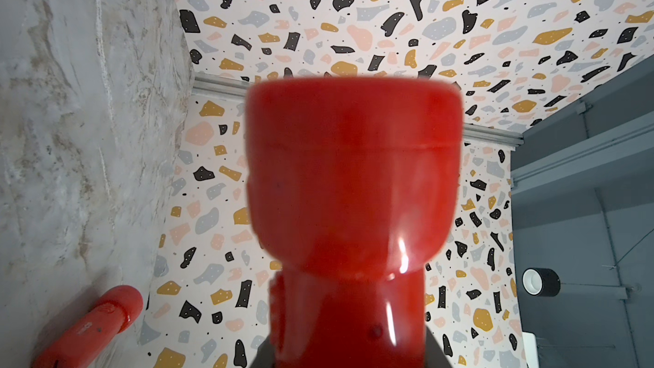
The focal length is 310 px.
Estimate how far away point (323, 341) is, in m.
0.064
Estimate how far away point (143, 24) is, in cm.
39.7
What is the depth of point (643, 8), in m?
0.561
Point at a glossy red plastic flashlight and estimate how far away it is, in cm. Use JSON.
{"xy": [72, 353], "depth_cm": 26.9}
